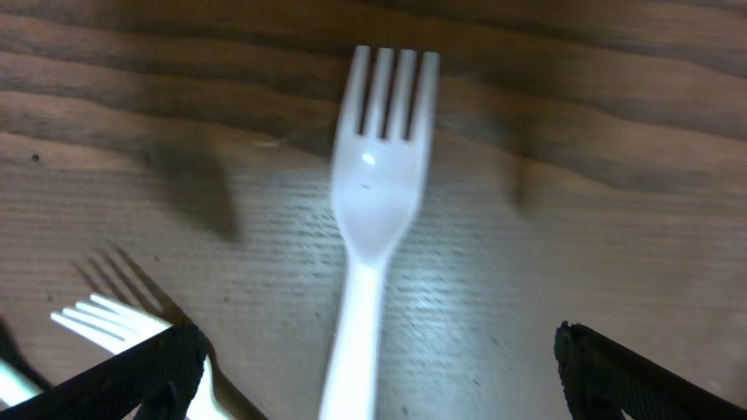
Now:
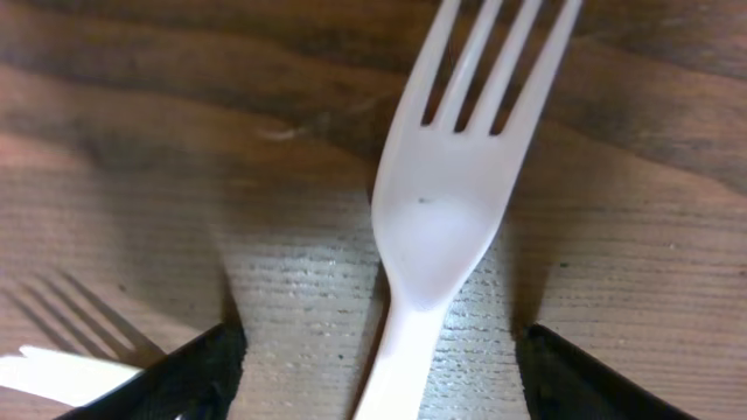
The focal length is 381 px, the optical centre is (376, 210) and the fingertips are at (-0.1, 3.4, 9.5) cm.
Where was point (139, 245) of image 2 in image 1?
[172, 225]
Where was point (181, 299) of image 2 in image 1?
[200, 267]
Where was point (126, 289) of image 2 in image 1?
[160, 260]
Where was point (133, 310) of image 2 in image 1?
[164, 277]
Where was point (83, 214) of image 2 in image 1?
[135, 202]
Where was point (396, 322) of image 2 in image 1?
[351, 277]
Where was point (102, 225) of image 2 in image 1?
[147, 210]
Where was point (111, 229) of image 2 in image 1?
[153, 213]
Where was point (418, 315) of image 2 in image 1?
[366, 269]
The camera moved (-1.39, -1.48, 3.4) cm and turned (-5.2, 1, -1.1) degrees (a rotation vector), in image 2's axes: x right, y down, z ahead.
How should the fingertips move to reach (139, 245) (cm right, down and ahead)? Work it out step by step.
Same point in image 1: (172, 225)
Lens distortion: small
Corrected for the turn = (172, 225) rotated by (5.2, -1, 1.1) degrees = (163, 186)
Parallax in y = 186 − 245 = -59 px
Pixels from centre = 186 − 210 = -24 px
Depth = (focal length × move down − pixels from centre × move ahead) ÷ parallax = (381 × (-1.48) − (-24) × 3.4) ÷ (-59) = (-563.88 − (-81.6)) ÷ (-59) = -482.28 ÷ (-59) = 8.2 cm
Right of the camera = (x − centre x) × depth ÷ focal length = (139 − 376) × 8.2 ÷ 381 = -5.1 cm
Down from the camera = (y − centre y) × depth ÷ focal length = (245 − 210) × 8.2 ÷ 381 = 0.8 cm
From the fingertips = (right, down, depth) − fingertips = (-5.1, 0.8, 8.2) − (-0.1, 3.4, 9.5) = (-5.0, -2.6, -1.3) cm
Is that point where the fingertips would close? no
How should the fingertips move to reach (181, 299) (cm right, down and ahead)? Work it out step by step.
Same point in image 1: (200, 267)
Lens distortion: small
Corrected for the turn = (200, 267) rotated by (5.2, -1, 1.1) degrees = (193, 229)
Parallax in y = 229 − 299 = -70 px
Pixels from centre = 229 − 210 = 19 px
Depth = (focal length × move down − pixels from centre × move ahead) ÷ parallax = (381 × (-1.48) − 19 × 3.4) ÷ (-70) = (-563.88 − 64.6) ÷ (-70) = -628.48 ÷ (-70) = 9.0 cm
Right of the camera = (x − centre x) × depth ÷ focal length = (181 − 376) × 9.0 ÷ 381 = -4.6 cm
Down from the camera = (y − centre y) × depth ÷ focal length = (299 − 210) × 9.0 ÷ 381 = 2.1 cm
From the fingertips = (right, down, depth) − fingertips = (-4.6, 2.1, 9.0) − (-0.1, 3.4, 9.5) = (-4.5, -1.3, -0.5) cm
Is that point where the fingertips would close? maybe
